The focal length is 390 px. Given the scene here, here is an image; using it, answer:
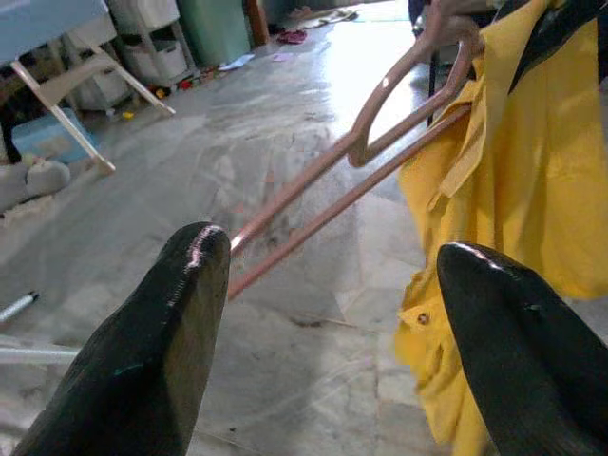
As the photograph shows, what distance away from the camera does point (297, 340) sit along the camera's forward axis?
0.91m

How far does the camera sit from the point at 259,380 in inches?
33.45

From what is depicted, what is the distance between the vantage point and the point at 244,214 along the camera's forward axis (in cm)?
127.7

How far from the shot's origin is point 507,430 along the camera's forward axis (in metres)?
0.07

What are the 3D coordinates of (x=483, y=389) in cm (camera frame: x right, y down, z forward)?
(3.7, 3.4, 7.9)

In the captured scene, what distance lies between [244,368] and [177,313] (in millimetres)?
875

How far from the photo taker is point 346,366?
844mm

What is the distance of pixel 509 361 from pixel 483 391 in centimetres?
1.4

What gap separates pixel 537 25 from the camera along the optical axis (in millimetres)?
220

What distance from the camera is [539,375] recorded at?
62mm

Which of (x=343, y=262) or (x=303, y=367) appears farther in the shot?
(x=343, y=262)

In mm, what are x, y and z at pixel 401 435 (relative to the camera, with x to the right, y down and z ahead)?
(184, 397, 726)

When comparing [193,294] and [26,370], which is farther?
[26,370]

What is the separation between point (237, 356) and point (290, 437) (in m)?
0.22

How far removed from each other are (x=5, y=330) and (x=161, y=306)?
4.281ft

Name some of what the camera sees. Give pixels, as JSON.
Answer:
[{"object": "pink hanger", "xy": [379, 142]}]

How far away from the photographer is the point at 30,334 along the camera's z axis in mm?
1028

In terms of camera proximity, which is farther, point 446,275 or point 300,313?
point 300,313
